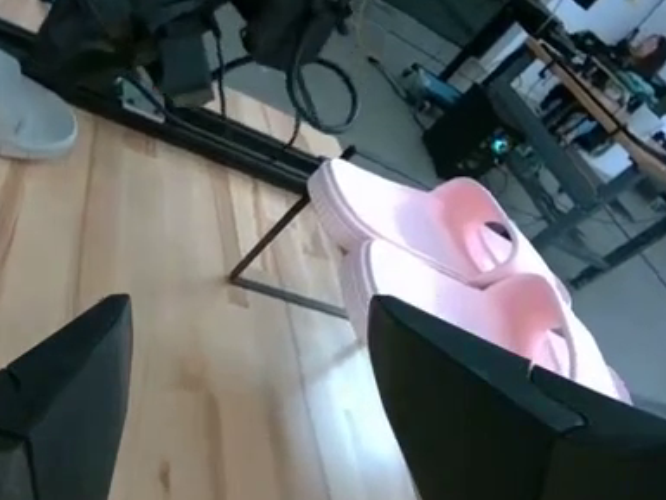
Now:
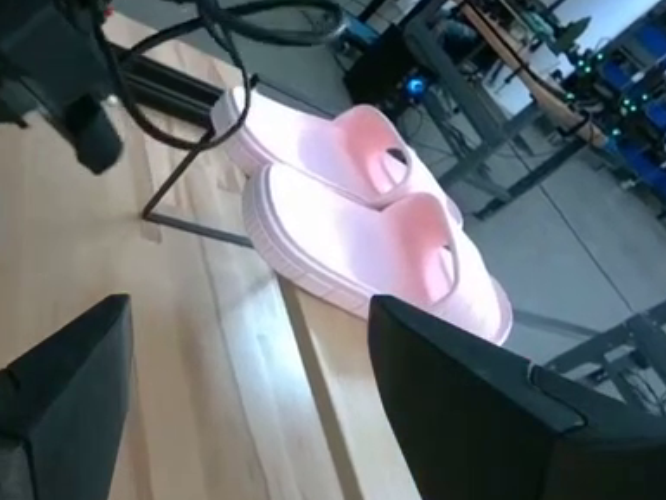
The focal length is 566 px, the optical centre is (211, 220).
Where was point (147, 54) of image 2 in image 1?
[236, 117]
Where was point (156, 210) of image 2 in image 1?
[244, 274]
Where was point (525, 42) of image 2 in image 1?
[621, 102]
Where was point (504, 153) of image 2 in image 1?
[600, 217]
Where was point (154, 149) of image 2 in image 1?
[242, 211]
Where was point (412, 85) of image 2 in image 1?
[497, 145]
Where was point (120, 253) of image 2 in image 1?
[207, 317]
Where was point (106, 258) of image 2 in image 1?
[193, 322]
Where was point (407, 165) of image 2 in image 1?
[512, 242]
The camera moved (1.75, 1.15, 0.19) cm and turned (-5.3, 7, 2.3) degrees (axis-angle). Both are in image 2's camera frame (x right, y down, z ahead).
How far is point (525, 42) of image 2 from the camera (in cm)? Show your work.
In image 1: (621, 102)
Lens distortion: too large to triangulate
Depth ≈ 323.3 cm
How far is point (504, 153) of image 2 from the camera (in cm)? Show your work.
In image 1: (600, 217)
Lens distortion: small
Without the rotation = (600, 217) rotated by (5.3, -7, -2.3) degrees = (506, 153)
Shift in x = 506 − 504 = 2 px, too small to triangulate
Depth ≈ 362.5 cm
